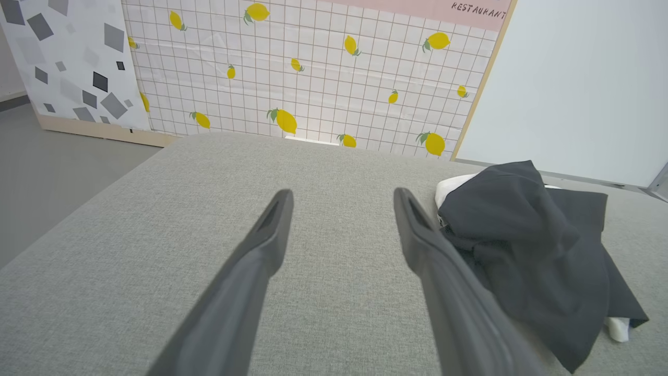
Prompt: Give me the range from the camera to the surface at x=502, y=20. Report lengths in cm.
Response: Depth: 77.3 cm.

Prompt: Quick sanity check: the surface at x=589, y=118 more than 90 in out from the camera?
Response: Nope

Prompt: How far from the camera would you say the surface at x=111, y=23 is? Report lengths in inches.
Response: Its depth is about 32.0 in.

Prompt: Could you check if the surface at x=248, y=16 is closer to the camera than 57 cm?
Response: Nope

